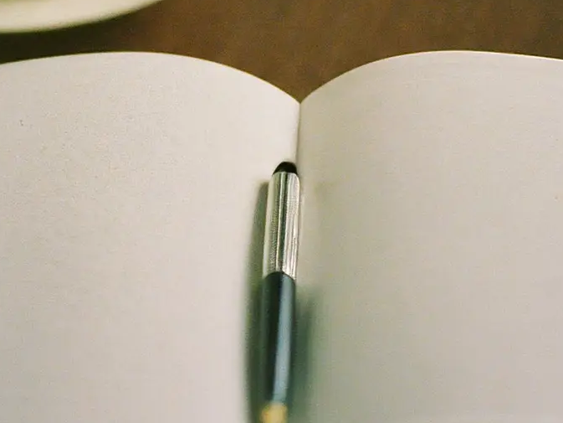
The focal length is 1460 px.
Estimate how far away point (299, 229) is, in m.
0.430
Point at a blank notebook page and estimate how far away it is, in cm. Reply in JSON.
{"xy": [64, 264], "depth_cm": 40.8}
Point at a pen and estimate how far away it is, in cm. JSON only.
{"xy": [278, 296], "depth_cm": 40.7}
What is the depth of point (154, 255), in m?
0.410
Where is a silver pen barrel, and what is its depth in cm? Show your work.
Pixel: (282, 222)
Endpoints: (279, 271), (285, 164)
Size in the image = √((285 − 279)² + (271 − 164)²) = 107 px
Real size ≈ 3.1 cm
Distance = focal length × real size / size in the image = 1460 × 3.1 / 107 = 42.3 cm
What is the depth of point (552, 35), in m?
0.531
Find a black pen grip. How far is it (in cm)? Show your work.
Pixel: (276, 337)
Endpoints: (274, 403), (278, 272)
Size in the image = √((278 − 274)² + (403 − 272)²) = 131 px
Real size ≈ 3.6 cm
Distance = focal length × real size / size in the image = 1460 × 3.6 / 131 = 40.1 cm
